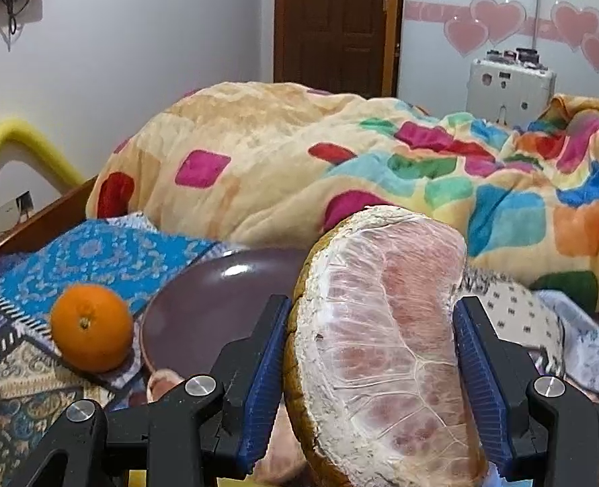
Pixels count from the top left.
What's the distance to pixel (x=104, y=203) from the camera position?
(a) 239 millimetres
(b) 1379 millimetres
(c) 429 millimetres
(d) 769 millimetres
(d) 769 millimetres
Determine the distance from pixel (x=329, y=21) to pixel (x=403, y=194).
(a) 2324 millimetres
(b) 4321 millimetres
(a) 2324 millimetres
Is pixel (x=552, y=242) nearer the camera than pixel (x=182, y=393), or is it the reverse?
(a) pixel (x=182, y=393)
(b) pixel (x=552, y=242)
(a) pixel (x=182, y=393)
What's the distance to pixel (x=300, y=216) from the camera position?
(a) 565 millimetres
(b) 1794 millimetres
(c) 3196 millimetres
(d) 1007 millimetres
(a) 565 millimetres
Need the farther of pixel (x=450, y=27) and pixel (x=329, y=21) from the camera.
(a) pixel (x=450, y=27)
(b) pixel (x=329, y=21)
(b) pixel (x=329, y=21)
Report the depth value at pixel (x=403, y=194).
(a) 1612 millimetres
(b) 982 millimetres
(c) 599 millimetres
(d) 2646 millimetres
(c) 599 millimetres
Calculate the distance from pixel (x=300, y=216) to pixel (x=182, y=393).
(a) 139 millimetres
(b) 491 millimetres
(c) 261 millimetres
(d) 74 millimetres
(b) 491 millimetres
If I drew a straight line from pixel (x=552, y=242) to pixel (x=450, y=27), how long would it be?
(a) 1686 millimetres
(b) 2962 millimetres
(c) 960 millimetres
(a) 1686 millimetres
